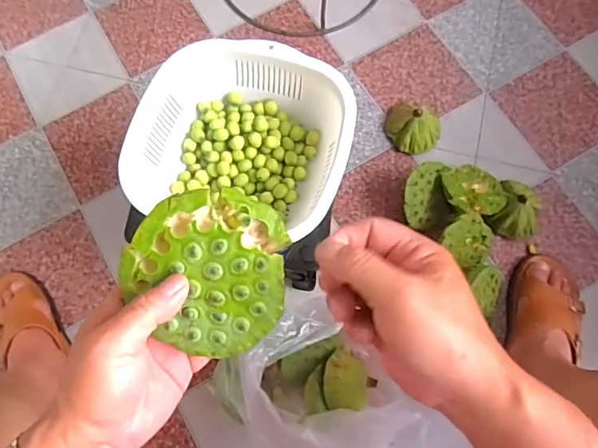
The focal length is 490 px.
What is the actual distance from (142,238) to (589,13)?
1.056 meters

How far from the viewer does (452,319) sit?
0.279m

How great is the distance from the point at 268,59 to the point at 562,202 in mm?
581

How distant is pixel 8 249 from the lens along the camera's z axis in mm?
826

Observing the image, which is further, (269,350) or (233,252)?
(269,350)

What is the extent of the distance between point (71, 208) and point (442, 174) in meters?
0.647

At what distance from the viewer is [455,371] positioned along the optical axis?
0.895 feet

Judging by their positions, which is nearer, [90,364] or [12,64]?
[90,364]

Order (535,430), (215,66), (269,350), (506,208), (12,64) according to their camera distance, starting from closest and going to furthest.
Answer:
1. (535,430)
2. (269,350)
3. (215,66)
4. (506,208)
5. (12,64)

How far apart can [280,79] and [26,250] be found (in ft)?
1.769

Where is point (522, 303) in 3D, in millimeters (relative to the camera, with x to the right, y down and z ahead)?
(349, 126, 789)

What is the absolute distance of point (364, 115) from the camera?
91.4 cm

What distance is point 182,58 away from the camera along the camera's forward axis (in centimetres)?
62.5

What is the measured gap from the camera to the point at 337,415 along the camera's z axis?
0.671 m

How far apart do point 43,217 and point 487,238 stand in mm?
763

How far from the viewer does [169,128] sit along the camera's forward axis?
0.639m

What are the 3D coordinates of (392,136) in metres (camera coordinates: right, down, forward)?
(0.168, -0.158, 0.895)

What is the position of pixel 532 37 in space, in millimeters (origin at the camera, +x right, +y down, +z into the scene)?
(455, -366, 984)

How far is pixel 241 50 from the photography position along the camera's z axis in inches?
25.04

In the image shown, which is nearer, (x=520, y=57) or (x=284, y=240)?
(x=284, y=240)

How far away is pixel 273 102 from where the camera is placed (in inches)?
26.55

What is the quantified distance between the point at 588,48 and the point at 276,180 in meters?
0.735

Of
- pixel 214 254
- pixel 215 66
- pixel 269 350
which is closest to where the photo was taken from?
pixel 214 254
